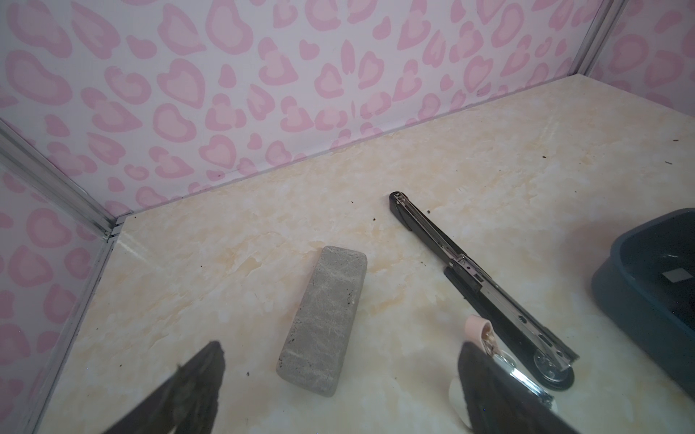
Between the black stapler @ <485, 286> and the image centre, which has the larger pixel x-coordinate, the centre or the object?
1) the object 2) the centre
1) the object
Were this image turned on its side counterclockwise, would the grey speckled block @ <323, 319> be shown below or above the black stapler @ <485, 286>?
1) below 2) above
1) below
